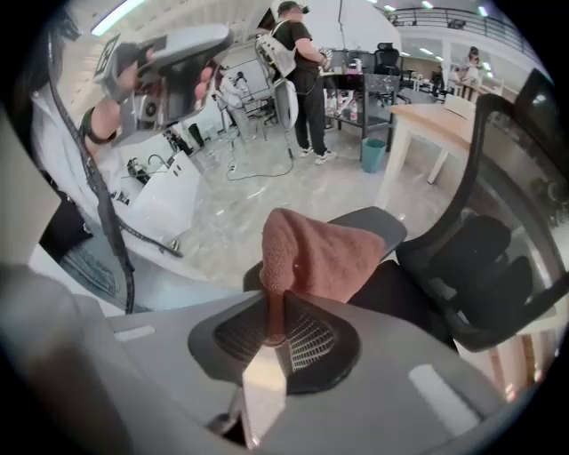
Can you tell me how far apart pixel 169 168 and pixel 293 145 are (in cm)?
187.4

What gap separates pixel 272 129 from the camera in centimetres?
257.3

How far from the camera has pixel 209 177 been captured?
211.2 centimetres

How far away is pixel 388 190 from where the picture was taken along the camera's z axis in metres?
0.598

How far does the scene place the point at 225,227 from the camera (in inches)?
51.08

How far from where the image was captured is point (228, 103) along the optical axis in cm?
180.6

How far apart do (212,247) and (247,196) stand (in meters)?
0.657

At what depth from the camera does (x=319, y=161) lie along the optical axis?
1412mm

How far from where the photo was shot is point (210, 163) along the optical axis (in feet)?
8.123

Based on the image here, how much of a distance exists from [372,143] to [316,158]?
62.4 centimetres

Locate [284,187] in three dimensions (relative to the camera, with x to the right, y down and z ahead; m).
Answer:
(0.035, -0.370, 1.371)

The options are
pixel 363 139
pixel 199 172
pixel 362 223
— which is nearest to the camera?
pixel 362 223

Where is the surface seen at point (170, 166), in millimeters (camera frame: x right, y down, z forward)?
(-1630, -832, 1542)

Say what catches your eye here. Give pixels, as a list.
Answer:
- fuzzy cloth [324, 259]

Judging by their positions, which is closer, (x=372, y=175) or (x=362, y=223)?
(x=362, y=223)

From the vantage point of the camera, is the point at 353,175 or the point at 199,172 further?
the point at 199,172

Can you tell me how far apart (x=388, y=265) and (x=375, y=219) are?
0.309 metres

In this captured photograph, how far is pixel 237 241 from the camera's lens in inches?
45.68
